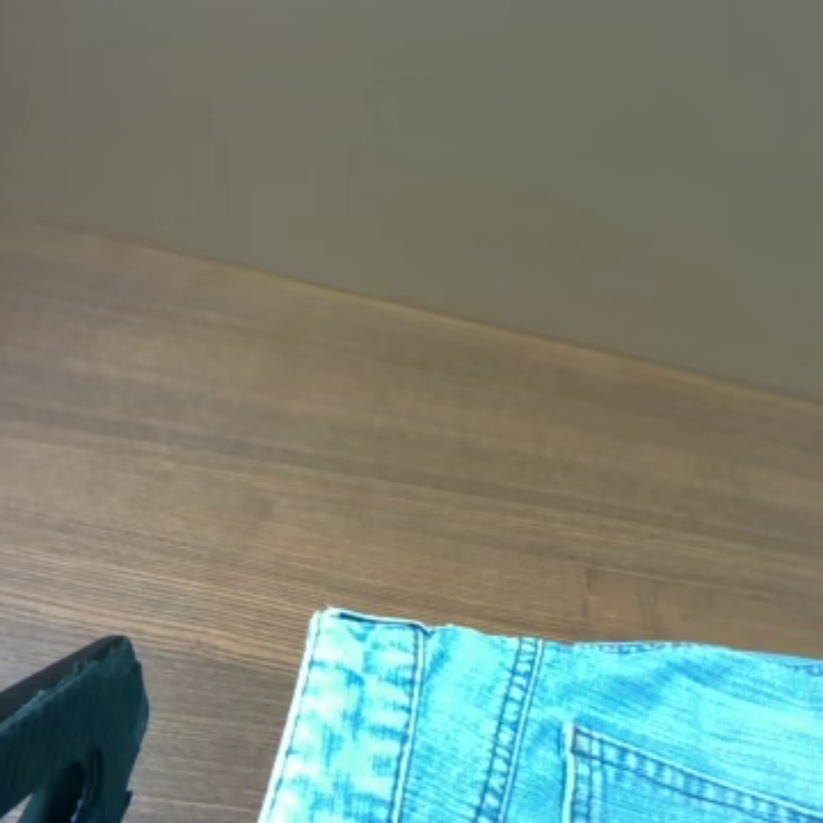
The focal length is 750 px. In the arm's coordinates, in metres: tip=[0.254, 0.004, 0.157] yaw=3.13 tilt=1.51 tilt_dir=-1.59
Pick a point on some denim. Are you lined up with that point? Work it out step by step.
Denim: at (458, 723)
Where the gripper would land if it went straight down: below the image
Gap right in the image ≈ 0.023 m
Gap up in the image ≈ 0.124 m
Image right, in the arm's axes = (cos(yaw), sin(yaw)) = (cos(3.13), sin(3.13)) = (-1.000, 0.012)
Image up, in the arm's axes = (-sin(yaw), cos(yaw)) = (-0.012, -1.000)
Move = gap right · image right + gap up · image up = 0.023 · (-1.000, 0.012) + 0.124 · (-0.012, -1.000) = (-0.024, -0.124) m
New position = tip + move = (0.254, 0.004) + (-0.024, -0.124) = (0.230, -0.120) m
Length of the move = √((-0.024)² + (-0.124)²) = 0.126 m
Lined up (within 0.02 m)? 0.126 ≥ 0.02, so no
